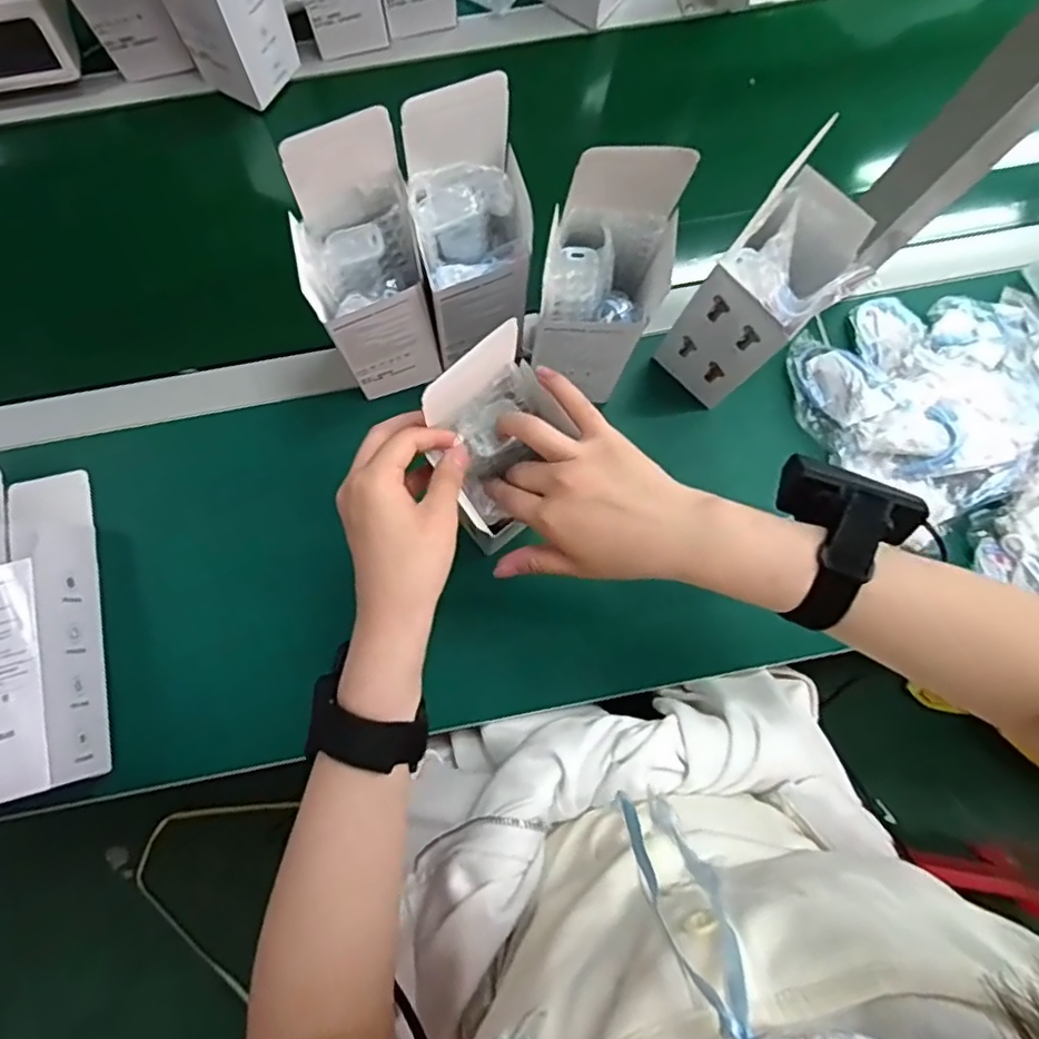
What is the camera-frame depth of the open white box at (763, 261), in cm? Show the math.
Edge pixels: (836, 115), (706, 406)
Physical size parallel to the image plane: about 24.4 cm
Apparent size = sqrt((836 - 706)^2 + (406 - 115)^2) = 319 px
Focal length: about 670 px
Distance from the camera = focal length * physical size / apparent size = 670 * 24.4 / 319 = 51.2 cm
